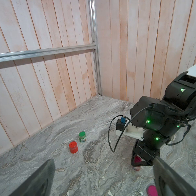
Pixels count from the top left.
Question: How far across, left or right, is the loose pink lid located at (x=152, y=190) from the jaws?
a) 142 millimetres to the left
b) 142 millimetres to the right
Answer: b

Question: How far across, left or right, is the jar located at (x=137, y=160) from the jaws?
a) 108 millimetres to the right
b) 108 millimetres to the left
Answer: a

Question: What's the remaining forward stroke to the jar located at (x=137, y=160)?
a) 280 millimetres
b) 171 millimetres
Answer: b

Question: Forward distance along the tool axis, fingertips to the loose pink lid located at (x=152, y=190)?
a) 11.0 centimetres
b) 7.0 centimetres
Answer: a

